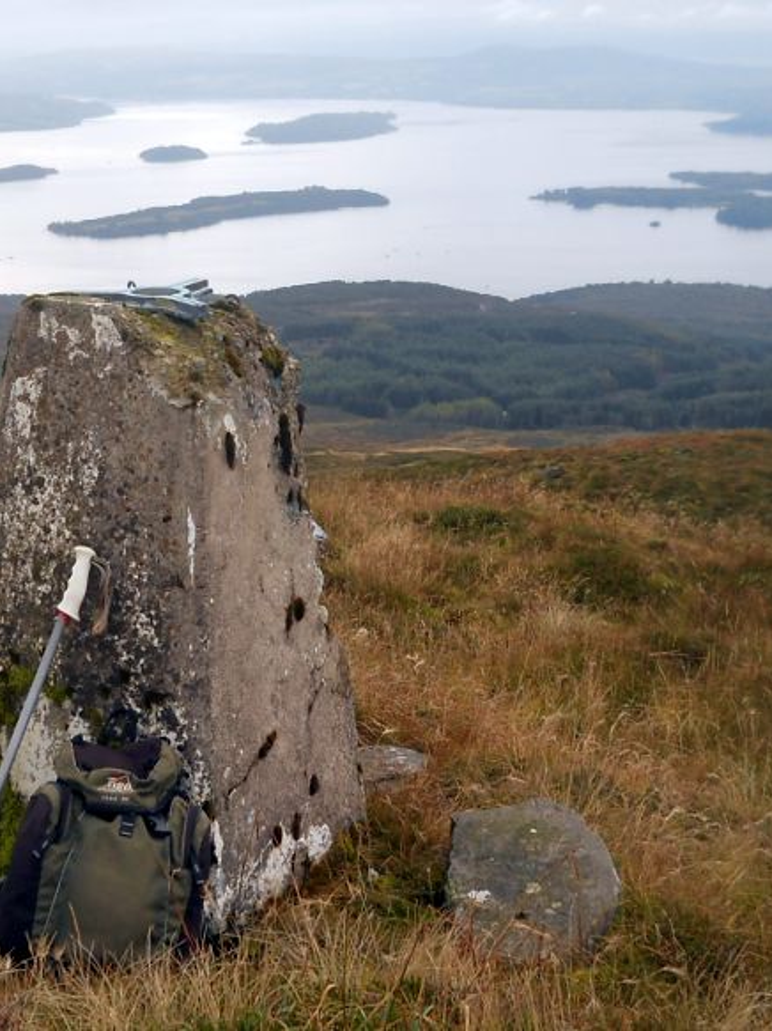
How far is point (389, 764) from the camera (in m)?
5.336
